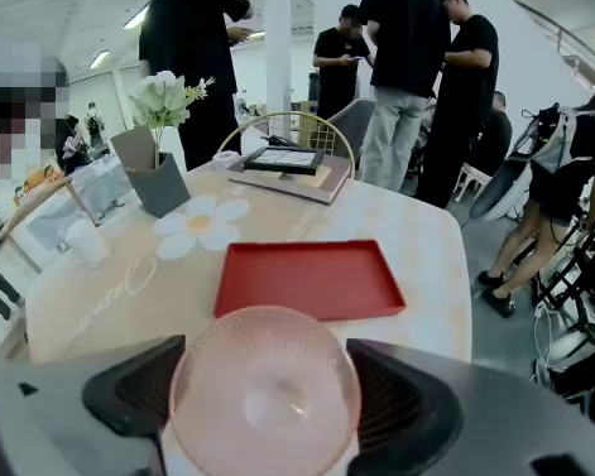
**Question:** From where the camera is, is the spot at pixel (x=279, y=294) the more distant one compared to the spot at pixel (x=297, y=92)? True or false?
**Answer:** False

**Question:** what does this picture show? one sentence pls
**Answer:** A gripper holds a translucent pinkish round object, possibly a bowl or cup, over a table with a red tray on it, while people stand in the background.

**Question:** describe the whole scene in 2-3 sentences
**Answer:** A wrist or hand-held camera looks over a round-cornered table covered with a pale cloth that has a flower print, with a red rectangular tray, a grey pot of white flowers and a small stack of flat items on it. Two black gripper fingers hold a translucent pinkish round item in the foreground. Several people in dark tops stand behind the table in a bright indoor room.

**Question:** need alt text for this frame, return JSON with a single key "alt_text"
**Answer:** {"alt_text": "Gripper holding a translucent pinkish round object near a red tray on a flower-print tablecloth, with people standing in the background"}

